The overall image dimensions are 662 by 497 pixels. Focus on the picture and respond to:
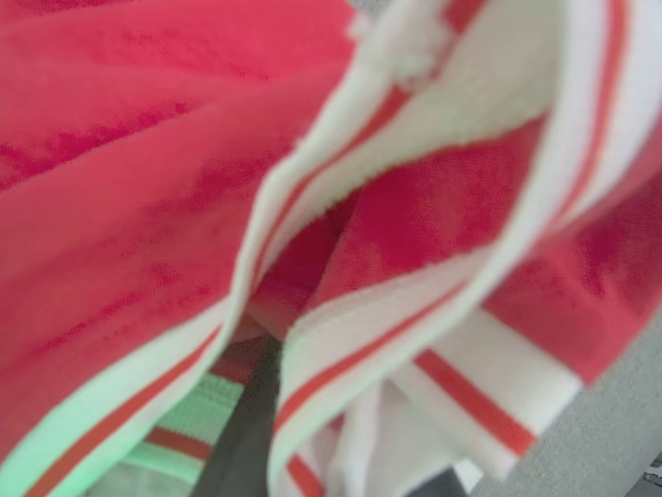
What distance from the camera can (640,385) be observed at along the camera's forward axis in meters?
0.225

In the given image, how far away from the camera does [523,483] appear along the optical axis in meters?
0.198

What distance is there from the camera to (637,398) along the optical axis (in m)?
0.226

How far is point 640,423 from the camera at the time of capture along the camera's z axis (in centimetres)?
22.9

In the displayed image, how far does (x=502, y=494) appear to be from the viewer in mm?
194

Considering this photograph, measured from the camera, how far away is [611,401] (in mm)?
217

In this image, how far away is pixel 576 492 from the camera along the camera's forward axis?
0.700 feet
